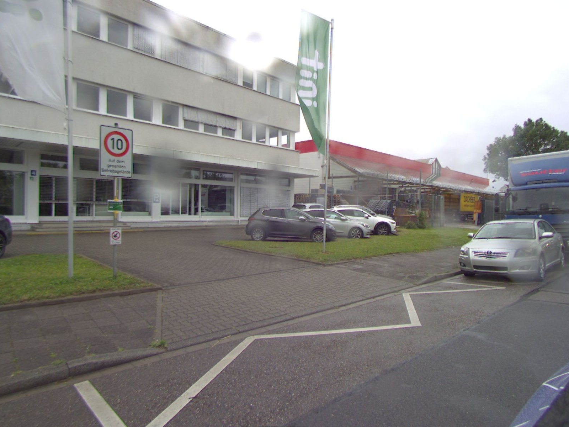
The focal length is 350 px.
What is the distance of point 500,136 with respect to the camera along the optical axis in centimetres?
4071

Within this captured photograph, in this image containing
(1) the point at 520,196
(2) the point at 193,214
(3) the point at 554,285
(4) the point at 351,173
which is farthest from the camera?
(4) the point at 351,173

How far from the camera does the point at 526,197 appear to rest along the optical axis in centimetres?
1360

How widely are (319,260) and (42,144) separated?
13.1 metres

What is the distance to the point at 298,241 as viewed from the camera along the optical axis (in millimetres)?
14058

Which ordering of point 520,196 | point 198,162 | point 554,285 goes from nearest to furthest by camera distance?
point 554,285, point 520,196, point 198,162

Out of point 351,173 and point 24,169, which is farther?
point 351,173

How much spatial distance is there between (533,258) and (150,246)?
10.9 meters

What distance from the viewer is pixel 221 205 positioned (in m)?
26.2

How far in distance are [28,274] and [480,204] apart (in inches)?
1803

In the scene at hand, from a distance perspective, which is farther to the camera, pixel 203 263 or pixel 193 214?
pixel 193 214

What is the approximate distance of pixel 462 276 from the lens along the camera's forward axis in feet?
30.3

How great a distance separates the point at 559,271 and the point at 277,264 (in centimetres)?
784

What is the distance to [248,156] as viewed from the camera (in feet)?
81.3

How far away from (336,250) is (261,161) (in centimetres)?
1528

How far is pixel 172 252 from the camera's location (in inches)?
427

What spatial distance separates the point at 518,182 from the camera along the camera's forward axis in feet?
42.3

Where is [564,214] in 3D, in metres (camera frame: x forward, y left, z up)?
(11.63, -8.91, -0.01)

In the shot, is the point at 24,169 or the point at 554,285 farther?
the point at 24,169

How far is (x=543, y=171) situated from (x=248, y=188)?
17028 millimetres

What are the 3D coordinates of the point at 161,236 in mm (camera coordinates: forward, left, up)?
(15360, 5446, -962)

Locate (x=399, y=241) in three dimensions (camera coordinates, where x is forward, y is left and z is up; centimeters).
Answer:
(1535, -493, -113)

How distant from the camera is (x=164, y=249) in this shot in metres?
11.3
